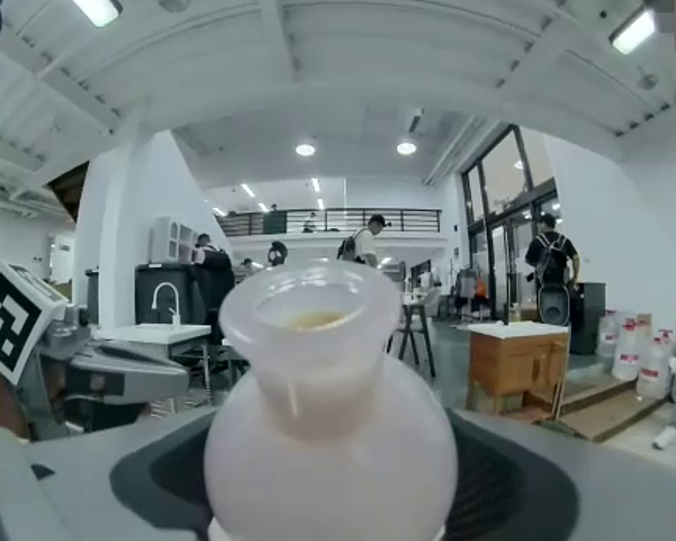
far object the spot at <165, 175> vs the spot at <453, 355> ... spot at <165, 175>
more distant: the spot at <255, 224> or the spot at <448, 105> ... spot at <255, 224>
depth to the spot at <305, 99> (feet) ... 5.7
farther target (the spot at <487, 200>, the spot at <180, 229>) ... spot at <487, 200>
